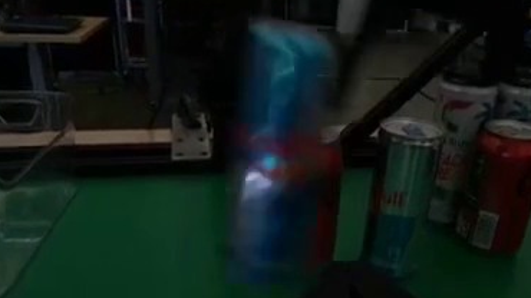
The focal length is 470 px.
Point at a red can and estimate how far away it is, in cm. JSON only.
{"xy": [510, 162], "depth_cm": 41.4}
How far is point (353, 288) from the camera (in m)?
0.087
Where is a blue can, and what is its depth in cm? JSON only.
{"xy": [276, 181], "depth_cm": 23.0}
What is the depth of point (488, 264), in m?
0.448
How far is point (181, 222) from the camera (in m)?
0.482
